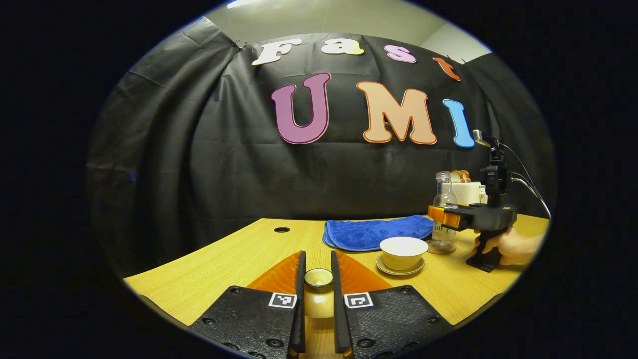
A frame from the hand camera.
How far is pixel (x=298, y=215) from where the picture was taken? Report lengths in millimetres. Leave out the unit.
649
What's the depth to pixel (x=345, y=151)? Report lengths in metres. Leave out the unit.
0.597
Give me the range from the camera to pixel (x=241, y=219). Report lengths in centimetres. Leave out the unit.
64.0
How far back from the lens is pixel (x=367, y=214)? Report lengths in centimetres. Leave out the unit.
61.4
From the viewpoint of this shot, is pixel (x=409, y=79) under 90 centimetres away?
yes
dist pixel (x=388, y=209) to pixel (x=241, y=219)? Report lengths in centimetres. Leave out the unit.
63.3
